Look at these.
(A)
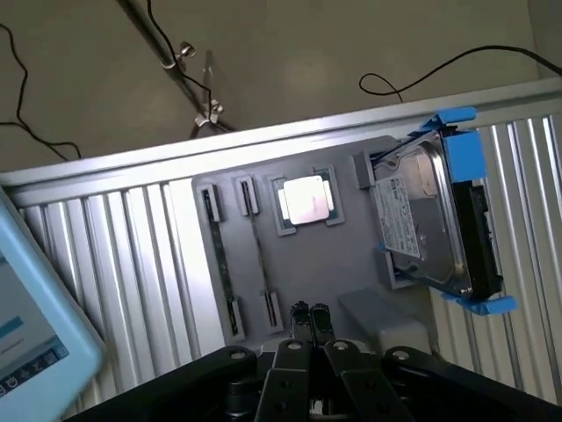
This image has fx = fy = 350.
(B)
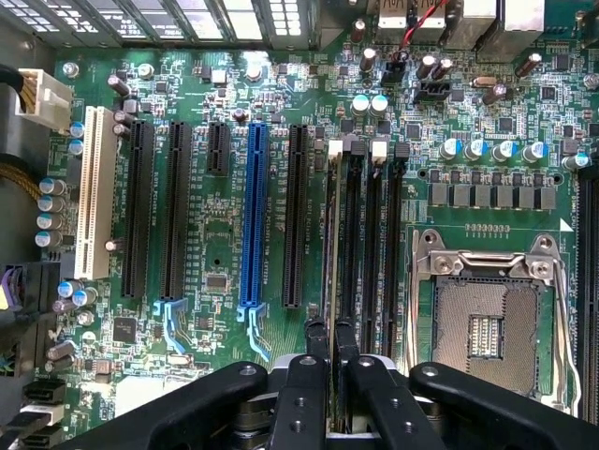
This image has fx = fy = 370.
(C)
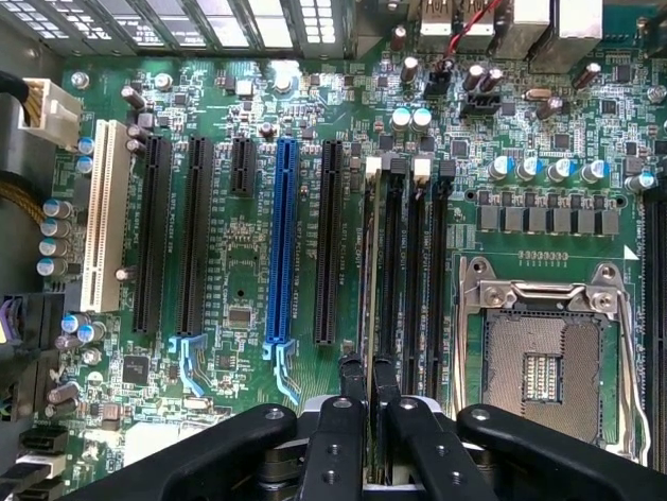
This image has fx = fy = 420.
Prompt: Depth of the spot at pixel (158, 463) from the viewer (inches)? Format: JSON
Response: {"answer_in": 3.2}

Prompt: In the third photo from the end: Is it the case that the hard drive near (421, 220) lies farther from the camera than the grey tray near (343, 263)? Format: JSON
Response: {"answer": false}

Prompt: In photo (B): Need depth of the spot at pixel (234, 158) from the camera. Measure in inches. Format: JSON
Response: {"answer_in": 7.5}

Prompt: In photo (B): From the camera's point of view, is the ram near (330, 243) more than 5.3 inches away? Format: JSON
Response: {"answer": true}

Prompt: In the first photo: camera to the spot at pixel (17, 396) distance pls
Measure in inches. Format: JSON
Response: {"answer_in": 11.6}

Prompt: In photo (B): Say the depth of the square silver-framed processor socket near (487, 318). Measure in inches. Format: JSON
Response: {"answer_in": 7.0}

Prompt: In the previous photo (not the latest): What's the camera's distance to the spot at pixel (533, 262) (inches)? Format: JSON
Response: {"answer_in": 6.9}

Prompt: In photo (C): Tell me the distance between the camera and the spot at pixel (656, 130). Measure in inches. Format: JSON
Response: {"answer_in": 7.4}

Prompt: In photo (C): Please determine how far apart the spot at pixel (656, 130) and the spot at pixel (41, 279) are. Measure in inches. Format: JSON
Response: {"answer_in": 11.6}

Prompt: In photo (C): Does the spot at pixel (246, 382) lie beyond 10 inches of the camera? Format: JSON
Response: {"answer": false}

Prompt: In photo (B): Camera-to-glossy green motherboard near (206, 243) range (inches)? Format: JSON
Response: {"answer_in": 7.5}

